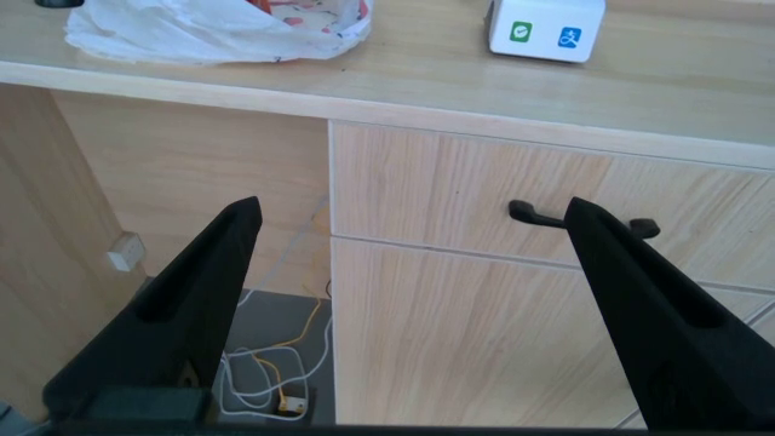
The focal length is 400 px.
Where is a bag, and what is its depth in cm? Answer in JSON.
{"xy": [151, 30], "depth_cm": 31.2}
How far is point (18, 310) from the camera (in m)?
0.892
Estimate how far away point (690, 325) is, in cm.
8.0
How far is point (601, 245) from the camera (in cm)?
11.1
